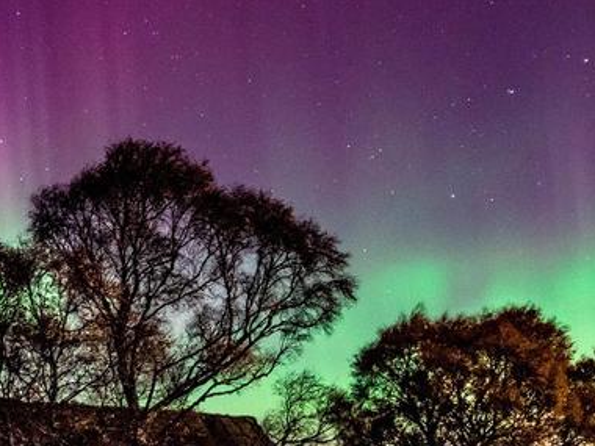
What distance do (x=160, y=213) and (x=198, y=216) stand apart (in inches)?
41.4

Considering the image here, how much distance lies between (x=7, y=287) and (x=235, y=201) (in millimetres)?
6558

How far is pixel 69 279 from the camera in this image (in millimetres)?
21942

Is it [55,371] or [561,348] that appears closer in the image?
[55,371]

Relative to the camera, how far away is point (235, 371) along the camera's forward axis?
23379mm

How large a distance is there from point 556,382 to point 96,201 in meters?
30.4

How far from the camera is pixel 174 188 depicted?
2292 cm

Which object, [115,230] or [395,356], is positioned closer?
[115,230]

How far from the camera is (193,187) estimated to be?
75.7ft

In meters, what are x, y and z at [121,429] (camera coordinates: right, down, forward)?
(-4.81, 5.61, 22.96)

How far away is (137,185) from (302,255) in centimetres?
509

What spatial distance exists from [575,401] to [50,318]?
32540mm

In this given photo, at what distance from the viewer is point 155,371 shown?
22.8 meters

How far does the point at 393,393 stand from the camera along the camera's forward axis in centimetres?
4631

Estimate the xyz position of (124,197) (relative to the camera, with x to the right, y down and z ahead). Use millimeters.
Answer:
(-4753, -692, 22670)

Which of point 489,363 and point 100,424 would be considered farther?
point 489,363

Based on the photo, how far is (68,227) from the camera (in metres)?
22.6

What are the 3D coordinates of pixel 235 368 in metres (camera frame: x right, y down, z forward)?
(-1.73, 4.03, 23.37)

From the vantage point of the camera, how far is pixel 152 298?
74.9 ft

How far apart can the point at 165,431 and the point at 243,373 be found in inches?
118

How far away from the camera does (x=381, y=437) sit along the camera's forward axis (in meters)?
46.0
